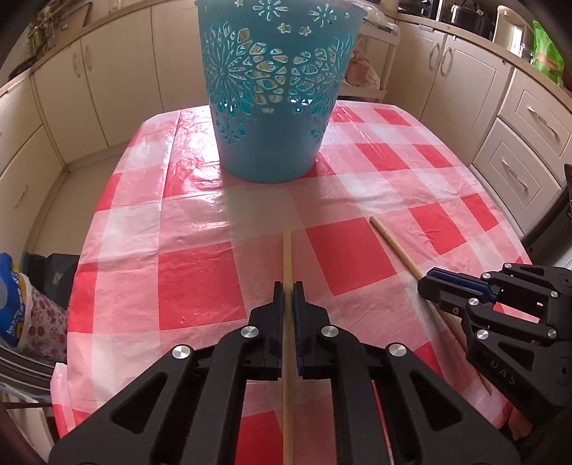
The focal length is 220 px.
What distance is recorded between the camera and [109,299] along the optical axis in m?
0.11

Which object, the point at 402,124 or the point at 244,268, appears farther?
the point at 402,124

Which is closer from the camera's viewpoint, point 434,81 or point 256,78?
point 256,78

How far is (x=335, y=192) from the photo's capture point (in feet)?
0.64

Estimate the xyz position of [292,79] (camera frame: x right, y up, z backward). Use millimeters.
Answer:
(5, 95, -113)

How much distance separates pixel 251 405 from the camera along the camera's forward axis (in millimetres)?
90

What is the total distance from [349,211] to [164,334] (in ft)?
0.55

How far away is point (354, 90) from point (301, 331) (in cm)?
92.8

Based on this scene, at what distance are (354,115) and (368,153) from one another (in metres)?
0.11

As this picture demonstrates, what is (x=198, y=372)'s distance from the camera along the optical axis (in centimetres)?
6.2

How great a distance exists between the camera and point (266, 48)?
9.3 centimetres

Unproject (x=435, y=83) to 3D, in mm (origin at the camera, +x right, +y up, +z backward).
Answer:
(624, 617, -586)

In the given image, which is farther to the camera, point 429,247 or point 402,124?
point 402,124

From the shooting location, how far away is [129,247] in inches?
5.44

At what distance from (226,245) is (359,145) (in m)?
0.21

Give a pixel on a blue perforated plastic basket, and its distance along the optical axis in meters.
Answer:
(275, 107), 0.130 meters

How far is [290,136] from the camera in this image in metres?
0.15

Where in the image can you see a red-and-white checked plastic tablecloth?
[186,272]

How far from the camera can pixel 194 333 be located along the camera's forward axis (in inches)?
4.37
